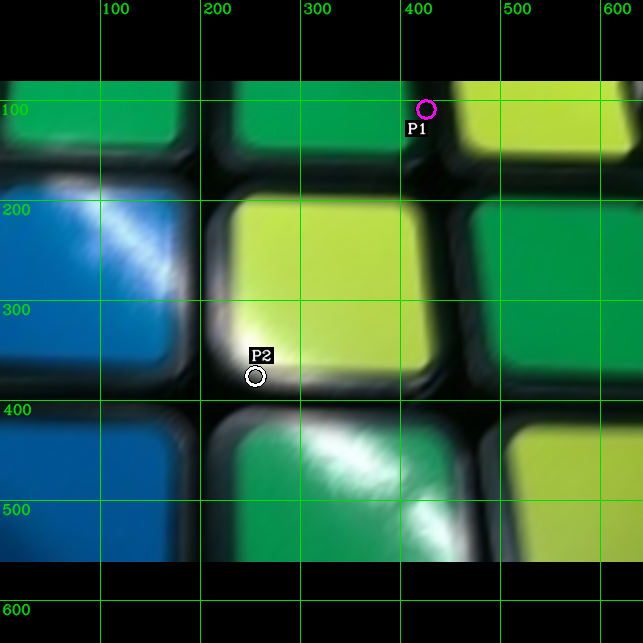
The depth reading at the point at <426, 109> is nine centimetres.
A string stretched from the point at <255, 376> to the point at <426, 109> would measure three centimetres.
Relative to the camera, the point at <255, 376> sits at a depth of eight centimetres.
